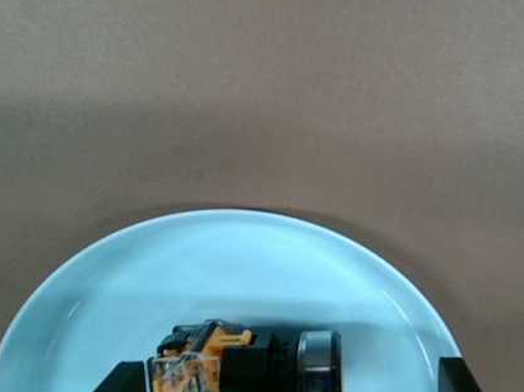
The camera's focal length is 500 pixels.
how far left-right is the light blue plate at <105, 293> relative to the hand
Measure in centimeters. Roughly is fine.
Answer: left by 8 centimeters
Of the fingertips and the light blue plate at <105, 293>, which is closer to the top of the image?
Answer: the light blue plate at <105, 293>
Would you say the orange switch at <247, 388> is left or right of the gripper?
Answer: left
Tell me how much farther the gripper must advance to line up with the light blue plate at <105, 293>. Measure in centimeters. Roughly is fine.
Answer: 3 centimeters
